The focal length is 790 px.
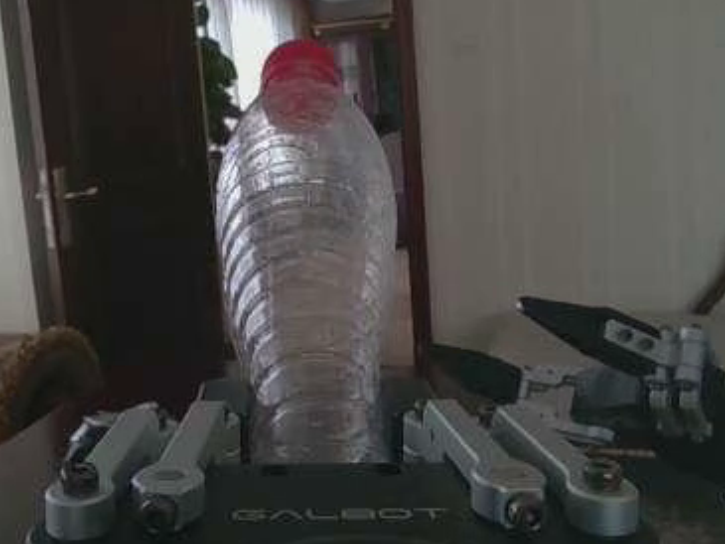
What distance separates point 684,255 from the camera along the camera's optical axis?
2439mm

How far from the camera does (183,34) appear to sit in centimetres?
264.5

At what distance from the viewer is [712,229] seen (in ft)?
7.887

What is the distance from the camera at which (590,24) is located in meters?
2.355

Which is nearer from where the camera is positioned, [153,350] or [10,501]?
[10,501]

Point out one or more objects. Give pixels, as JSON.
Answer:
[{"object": "bottle", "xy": [308, 255]}]

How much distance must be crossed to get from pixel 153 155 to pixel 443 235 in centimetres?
99.2

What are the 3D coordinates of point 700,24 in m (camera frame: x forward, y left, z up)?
(2.286, -0.955, 0.709)

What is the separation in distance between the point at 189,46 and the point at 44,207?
0.892m

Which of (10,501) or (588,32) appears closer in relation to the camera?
(10,501)

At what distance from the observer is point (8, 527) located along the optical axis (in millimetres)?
560

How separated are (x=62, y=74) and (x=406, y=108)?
107.8 centimetres

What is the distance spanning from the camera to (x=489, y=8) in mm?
2415

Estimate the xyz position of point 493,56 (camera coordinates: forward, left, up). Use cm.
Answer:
(244.4, -40.3, 67.5)

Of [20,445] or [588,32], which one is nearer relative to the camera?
[20,445]

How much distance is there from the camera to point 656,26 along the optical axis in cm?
231.4

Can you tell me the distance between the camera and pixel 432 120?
2.535 metres

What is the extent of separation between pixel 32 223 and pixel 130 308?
1.406ft
